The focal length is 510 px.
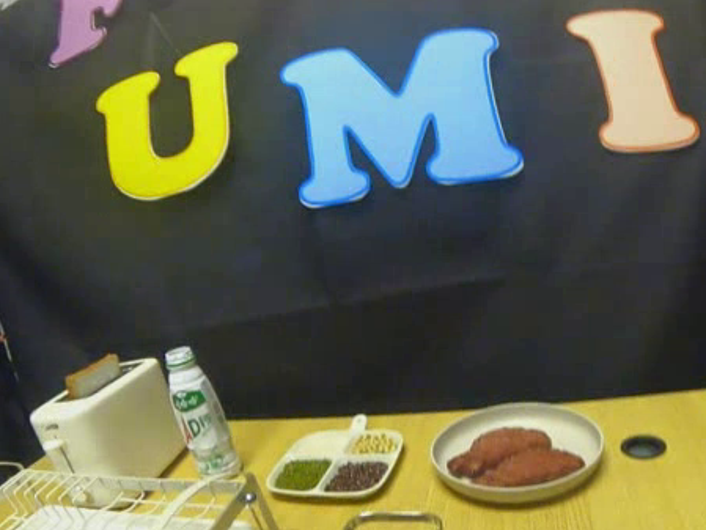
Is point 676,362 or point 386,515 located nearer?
point 386,515

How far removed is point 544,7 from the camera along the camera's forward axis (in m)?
0.71

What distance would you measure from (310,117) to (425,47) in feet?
0.72

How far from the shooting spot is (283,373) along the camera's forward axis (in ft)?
2.81

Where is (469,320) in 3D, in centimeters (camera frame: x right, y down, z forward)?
(17.9, 9.5, 77.8)

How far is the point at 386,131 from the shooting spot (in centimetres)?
78.8

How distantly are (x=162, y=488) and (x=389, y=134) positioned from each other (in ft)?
2.10

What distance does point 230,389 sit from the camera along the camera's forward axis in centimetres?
88.2

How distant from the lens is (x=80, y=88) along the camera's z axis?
3.005ft

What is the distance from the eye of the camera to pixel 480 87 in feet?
2.46

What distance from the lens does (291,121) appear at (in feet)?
2.69

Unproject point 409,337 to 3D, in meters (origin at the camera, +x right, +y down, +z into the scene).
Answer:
(0.089, 0.130, 0.803)

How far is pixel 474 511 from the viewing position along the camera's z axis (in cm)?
45.4

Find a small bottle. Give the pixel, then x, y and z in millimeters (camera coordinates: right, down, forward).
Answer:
(198, 411), at (-200, 198, 606)

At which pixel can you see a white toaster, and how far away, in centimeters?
(107, 420), 57.5 centimeters

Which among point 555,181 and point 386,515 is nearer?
point 386,515

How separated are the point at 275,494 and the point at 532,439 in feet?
1.06

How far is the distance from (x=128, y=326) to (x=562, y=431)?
0.79 metres

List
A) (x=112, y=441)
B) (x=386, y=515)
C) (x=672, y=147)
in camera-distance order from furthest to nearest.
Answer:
1. (x=672, y=147)
2. (x=112, y=441)
3. (x=386, y=515)
